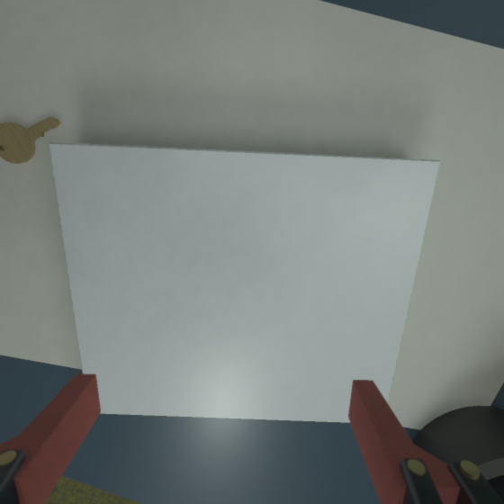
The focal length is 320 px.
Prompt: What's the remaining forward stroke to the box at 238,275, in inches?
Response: About 3.2 inches, forward only.

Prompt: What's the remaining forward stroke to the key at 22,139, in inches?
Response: About 4.4 inches, forward only.

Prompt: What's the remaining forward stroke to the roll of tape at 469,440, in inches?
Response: About 3.7 inches, forward only.

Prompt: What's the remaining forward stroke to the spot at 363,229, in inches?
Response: About 3.2 inches, forward only.

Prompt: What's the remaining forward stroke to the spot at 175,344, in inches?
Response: About 3.3 inches, forward only.

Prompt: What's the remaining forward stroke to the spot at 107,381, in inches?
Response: About 3.3 inches, forward only.

